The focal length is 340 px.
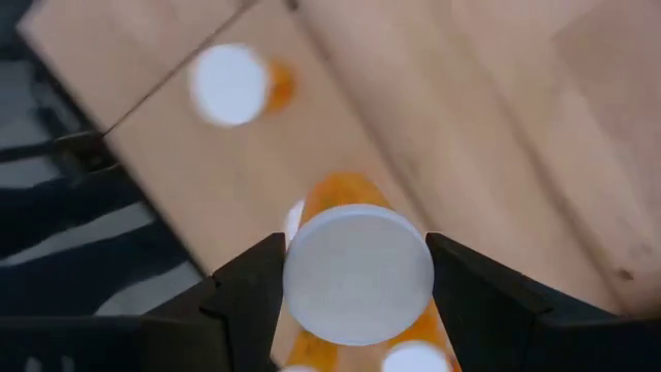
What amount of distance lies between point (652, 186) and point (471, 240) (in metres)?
0.140

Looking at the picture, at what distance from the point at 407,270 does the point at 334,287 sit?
0.070 feet

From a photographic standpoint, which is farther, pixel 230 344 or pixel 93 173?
pixel 93 173

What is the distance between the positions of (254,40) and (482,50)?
17.3cm

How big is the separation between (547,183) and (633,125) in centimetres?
7.0

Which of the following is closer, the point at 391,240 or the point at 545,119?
the point at 391,240

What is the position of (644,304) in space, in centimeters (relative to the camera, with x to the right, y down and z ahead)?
(27.4, 10.0, 28.7)

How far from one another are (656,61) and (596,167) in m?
0.081

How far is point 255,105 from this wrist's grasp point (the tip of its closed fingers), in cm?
11.6

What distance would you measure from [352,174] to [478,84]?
0.402ft

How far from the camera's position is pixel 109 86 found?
0.325 m

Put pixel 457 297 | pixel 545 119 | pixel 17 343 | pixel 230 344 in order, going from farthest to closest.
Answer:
pixel 545 119 > pixel 457 297 > pixel 230 344 > pixel 17 343

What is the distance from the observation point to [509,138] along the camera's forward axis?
27.0 cm

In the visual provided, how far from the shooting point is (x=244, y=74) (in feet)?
0.612

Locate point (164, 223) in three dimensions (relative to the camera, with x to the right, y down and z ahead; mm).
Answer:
(-176, 38, 360)

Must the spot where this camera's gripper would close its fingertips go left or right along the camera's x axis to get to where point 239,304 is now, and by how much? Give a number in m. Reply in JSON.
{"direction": "left", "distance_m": 0.028}

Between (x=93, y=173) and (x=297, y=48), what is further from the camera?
(x=93, y=173)

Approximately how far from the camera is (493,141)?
272mm

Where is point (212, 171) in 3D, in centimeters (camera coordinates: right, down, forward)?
(-9.8, -1.5, 28.4)

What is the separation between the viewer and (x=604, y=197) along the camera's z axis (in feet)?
0.881

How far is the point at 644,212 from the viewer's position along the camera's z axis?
0.266 metres

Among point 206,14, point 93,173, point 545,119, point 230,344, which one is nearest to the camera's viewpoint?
point 230,344

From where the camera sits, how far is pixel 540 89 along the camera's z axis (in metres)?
0.255

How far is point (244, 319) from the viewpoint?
0.067m

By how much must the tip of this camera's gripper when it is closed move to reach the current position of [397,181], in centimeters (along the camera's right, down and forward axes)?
(4.3, -2.4, 14.8)

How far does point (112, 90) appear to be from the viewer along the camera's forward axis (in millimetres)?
326

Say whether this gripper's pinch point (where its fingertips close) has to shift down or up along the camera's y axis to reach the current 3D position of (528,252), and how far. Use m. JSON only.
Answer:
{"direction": "down", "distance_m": 0.038}
